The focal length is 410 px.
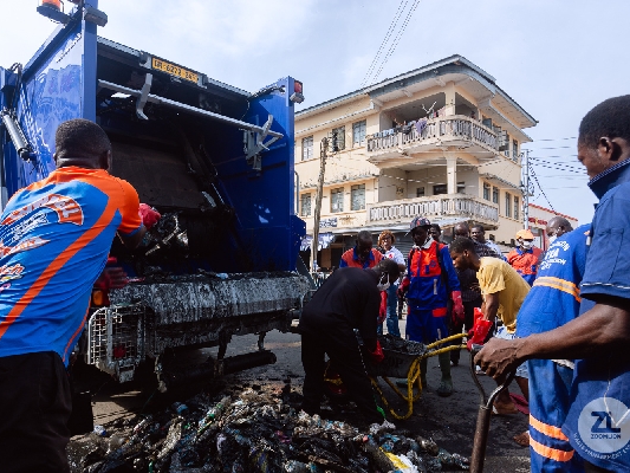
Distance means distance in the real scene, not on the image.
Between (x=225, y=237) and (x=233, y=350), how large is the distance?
5.27 feet

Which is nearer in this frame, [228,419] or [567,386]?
[567,386]

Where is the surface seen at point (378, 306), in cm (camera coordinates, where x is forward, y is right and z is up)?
(319, 49, -54)

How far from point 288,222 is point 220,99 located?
155 cm

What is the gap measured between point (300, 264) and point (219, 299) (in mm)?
1230

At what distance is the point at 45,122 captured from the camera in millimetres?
3229

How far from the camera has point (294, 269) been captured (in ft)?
13.2

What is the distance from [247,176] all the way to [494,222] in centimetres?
1546

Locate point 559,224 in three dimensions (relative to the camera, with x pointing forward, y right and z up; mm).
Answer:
(4826, 2816, 143)

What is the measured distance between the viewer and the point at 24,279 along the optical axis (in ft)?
4.38

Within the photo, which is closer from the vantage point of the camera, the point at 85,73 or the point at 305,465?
the point at 305,465

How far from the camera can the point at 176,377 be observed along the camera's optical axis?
2.82 m

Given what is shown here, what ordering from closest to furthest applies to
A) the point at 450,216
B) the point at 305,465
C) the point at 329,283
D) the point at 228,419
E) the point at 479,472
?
the point at 479,472 → the point at 305,465 → the point at 228,419 → the point at 329,283 → the point at 450,216

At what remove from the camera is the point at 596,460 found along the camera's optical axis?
1108mm

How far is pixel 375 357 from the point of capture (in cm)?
319

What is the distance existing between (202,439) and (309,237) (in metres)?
17.5

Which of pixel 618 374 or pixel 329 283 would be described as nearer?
pixel 618 374

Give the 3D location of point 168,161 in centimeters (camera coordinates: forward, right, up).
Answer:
(472, -170, 87)

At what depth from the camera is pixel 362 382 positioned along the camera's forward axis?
3020mm

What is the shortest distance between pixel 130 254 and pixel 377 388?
8.20 feet

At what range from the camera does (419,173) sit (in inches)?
747

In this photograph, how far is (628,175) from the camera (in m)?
1.16

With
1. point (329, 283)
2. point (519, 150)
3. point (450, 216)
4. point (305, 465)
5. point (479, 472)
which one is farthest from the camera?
point (519, 150)
